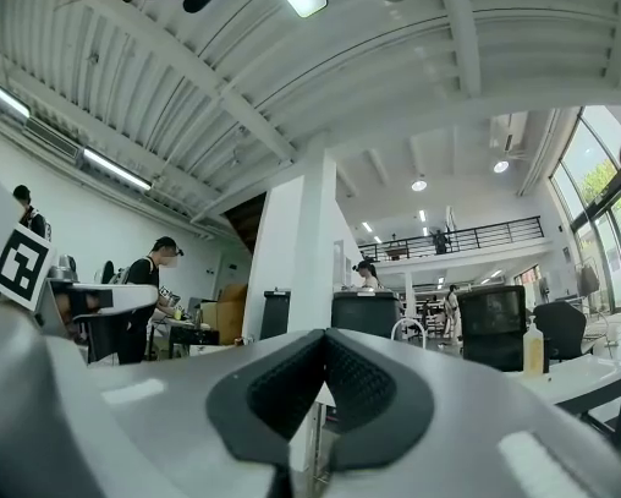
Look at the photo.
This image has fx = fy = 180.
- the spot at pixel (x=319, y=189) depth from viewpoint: 1470 mm
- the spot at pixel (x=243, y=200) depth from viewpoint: 2642 mm
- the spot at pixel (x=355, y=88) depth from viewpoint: 1221 mm
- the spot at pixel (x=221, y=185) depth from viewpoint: 2711 mm
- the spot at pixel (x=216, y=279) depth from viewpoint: 4213 mm
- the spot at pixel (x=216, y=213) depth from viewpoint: 3111 mm
